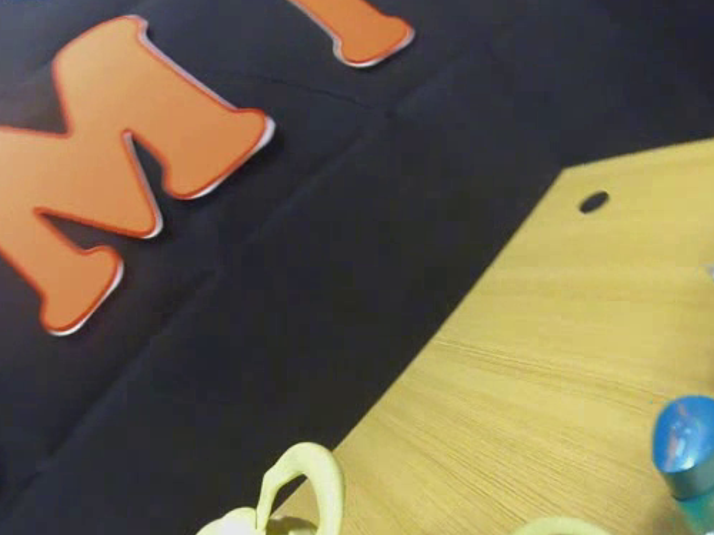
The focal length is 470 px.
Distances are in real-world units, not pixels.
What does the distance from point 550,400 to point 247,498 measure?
0.499 metres

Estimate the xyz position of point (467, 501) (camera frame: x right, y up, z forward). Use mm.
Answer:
(124, -269, 409)

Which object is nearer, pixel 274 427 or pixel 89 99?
pixel 89 99

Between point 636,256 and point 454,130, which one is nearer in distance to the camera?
point 636,256

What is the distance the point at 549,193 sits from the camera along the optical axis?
33.56 inches

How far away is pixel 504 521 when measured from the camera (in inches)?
13.87

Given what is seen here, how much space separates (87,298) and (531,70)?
86.5 centimetres

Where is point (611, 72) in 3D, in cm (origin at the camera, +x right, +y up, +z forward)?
(43.4, 40.2, 62.5)

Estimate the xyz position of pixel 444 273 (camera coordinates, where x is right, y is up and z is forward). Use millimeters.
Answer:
(147, -7, 757)

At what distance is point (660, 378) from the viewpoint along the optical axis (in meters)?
0.365

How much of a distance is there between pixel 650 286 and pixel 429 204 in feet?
1.225

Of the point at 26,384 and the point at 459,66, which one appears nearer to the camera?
the point at 26,384

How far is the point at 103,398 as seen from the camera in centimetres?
53.6

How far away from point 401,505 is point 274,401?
10.46 inches

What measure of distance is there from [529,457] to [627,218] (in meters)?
0.448

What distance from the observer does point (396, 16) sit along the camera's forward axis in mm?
685

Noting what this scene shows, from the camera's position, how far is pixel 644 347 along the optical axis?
41.3 centimetres

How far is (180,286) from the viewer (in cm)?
58.2

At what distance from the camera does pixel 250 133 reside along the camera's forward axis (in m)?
0.605

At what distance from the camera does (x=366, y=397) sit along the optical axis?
705 mm

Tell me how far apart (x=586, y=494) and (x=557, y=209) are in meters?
0.623
